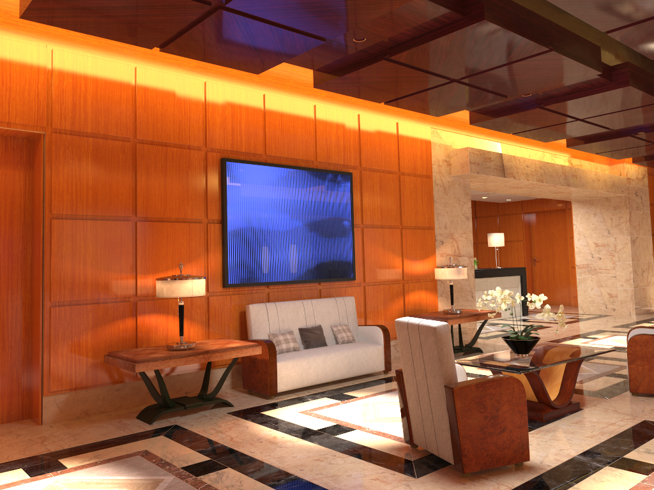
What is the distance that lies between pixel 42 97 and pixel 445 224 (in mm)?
6067

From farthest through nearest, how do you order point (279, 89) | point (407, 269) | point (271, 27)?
point (407, 269) > point (279, 89) > point (271, 27)

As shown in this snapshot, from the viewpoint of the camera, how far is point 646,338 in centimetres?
540

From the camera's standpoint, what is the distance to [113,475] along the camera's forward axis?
12.3 feet

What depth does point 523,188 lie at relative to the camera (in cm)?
1117

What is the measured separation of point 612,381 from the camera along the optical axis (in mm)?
6113

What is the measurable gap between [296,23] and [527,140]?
761cm

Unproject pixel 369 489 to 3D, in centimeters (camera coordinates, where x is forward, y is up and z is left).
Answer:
(341, -161, -26)

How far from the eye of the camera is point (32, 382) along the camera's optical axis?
522cm

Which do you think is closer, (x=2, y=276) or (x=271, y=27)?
(x=271, y=27)

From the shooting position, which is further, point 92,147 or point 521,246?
point 521,246

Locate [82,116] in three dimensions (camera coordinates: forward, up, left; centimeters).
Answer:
(542, 102, 234)

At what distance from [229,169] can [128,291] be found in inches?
68.8

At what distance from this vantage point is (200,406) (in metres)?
5.25

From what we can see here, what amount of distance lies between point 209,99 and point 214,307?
2.32 meters

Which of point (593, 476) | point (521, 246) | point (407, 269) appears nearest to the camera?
point (593, 476)

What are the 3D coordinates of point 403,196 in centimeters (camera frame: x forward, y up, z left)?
(839, 38, -114)

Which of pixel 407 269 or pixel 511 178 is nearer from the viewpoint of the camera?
pixel 407 269

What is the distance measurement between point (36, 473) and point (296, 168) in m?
4.28

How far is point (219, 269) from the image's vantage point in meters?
6.27

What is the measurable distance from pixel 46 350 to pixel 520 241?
14.0 meters

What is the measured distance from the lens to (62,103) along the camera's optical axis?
5313 millimetres

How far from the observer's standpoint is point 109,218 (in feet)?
18.2
